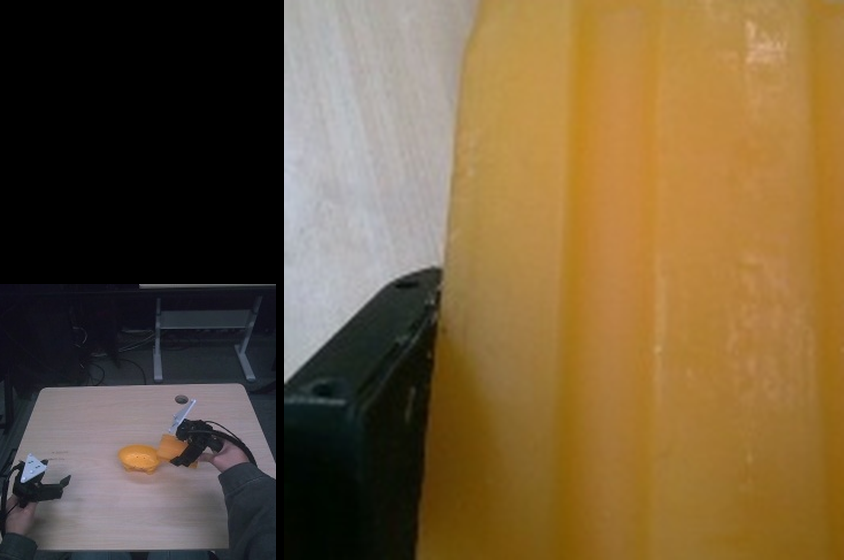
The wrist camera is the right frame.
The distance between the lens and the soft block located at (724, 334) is 0.08 metres.
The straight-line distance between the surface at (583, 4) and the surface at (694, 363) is 0.05 metres.
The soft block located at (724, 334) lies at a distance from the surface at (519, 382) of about 0.02 metres.
